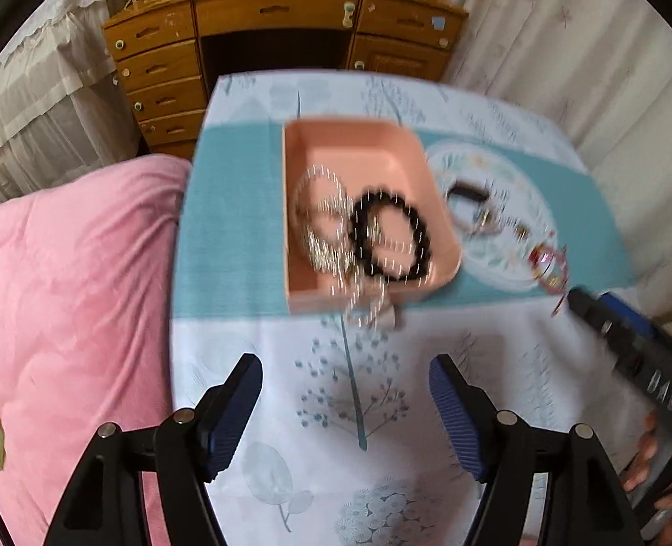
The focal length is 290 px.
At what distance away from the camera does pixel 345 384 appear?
20.4cm

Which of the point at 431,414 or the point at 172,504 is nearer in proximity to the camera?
the point at 172,504

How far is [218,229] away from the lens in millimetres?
241

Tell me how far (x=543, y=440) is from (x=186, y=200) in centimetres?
30.7

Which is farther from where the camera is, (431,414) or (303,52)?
(303,52)

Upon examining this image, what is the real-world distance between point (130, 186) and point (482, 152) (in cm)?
54.9

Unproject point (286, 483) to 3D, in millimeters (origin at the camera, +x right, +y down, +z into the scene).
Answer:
(-38, 155, 170)

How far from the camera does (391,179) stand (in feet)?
0.922

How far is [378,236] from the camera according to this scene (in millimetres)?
244

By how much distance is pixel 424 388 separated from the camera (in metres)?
0.209

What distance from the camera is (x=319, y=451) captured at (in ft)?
0.600

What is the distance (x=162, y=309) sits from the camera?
0.382m

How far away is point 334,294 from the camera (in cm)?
18.2

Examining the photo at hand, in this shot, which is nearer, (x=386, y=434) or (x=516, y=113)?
(x=386, y=434)

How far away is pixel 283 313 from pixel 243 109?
26.1 centimetres

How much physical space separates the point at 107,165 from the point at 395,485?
129.4 cm

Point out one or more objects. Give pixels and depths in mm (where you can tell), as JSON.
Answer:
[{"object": "dark band", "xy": [468, 192]}, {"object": "white patterned plate", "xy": [493, 173], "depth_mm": 314}, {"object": "pink quilt", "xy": [62, 296]}, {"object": "red bracelet", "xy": [547, 263]}, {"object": "pink tray", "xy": [353, 150], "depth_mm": 289}, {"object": "black bead bracelet", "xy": [390, 234]}]

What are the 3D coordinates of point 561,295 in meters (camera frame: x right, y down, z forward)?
(0.261, 0.023, 0.259)
